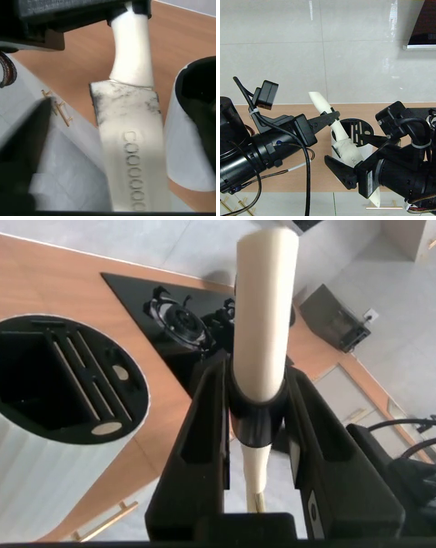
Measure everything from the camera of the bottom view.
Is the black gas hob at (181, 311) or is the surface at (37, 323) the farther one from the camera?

The black gas hob at (181, 311).

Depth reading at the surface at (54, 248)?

Approximately 71.2cm.

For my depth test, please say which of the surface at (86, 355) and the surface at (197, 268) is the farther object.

The farther one is the surface at (197, 268).

